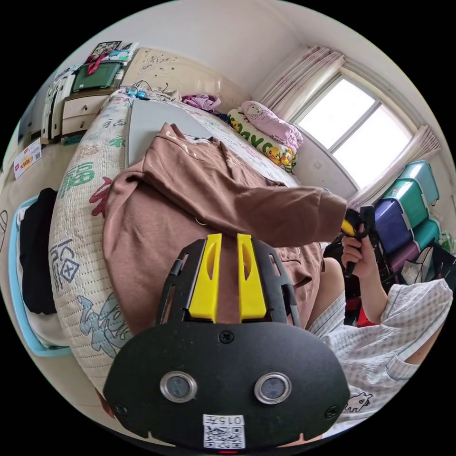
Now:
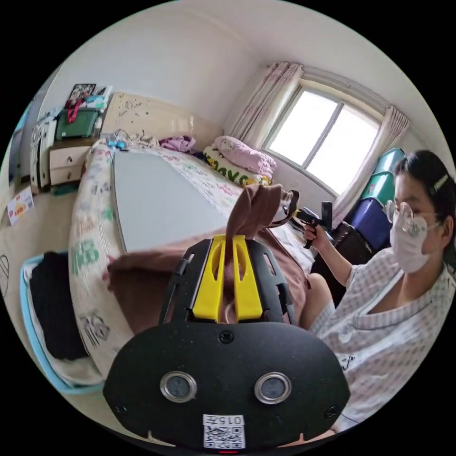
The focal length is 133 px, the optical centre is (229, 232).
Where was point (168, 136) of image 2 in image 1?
[192, 93]
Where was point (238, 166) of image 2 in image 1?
[263, 133]
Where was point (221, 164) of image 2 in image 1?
[245, 127]
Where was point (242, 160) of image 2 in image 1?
[269, 127]
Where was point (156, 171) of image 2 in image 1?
[177, 118]
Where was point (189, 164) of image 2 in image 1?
[211, 121]
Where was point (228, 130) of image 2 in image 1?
[257, 98]
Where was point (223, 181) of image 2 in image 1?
[245, 143]
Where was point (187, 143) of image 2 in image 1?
[212, 103]
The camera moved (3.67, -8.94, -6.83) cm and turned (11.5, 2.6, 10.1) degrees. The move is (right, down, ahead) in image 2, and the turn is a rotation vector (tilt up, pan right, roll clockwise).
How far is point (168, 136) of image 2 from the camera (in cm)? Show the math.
In image 1: (192, 93)
Lens distortion: too large to triangulate
Estimated depth ≈ 158.6 cm
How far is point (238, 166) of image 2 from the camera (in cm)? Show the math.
In image 1: (263, 133)
Lens distortion: too large to triangulate
Estimated depth ≈ 151.6 cm
